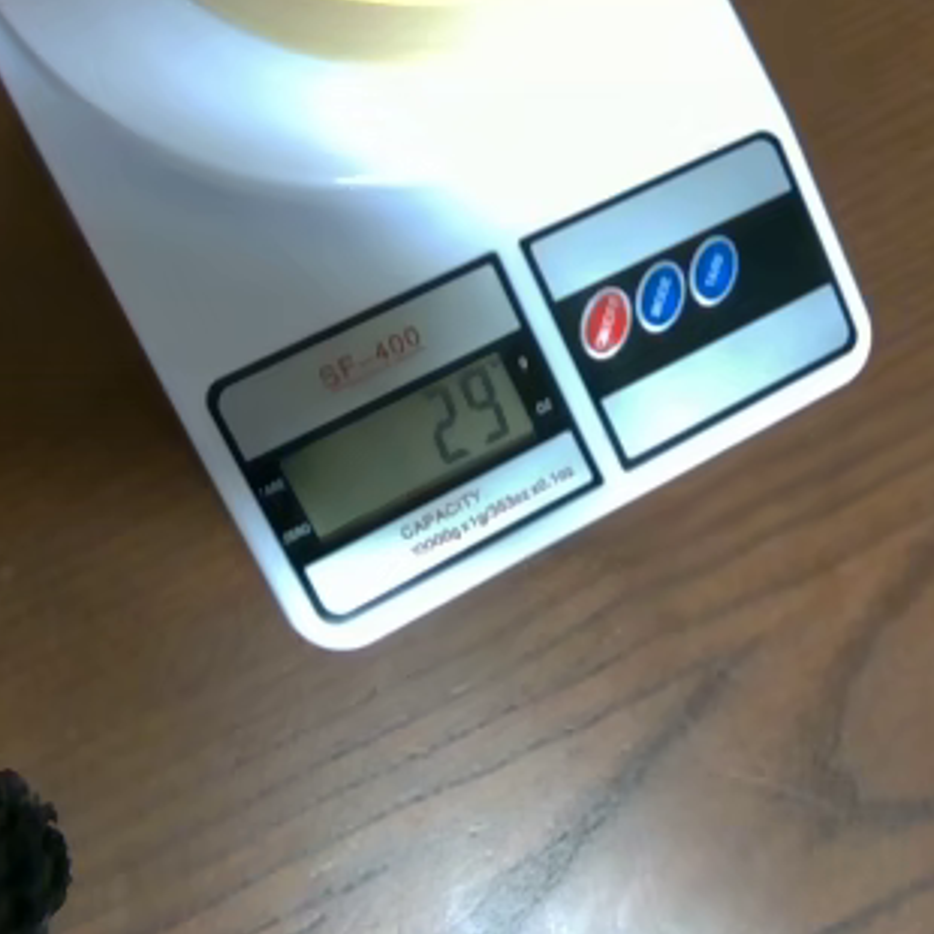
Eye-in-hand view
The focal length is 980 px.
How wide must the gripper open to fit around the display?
0.019 meters
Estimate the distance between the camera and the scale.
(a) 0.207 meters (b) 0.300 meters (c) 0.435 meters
(a)
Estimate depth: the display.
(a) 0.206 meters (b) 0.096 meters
(a)
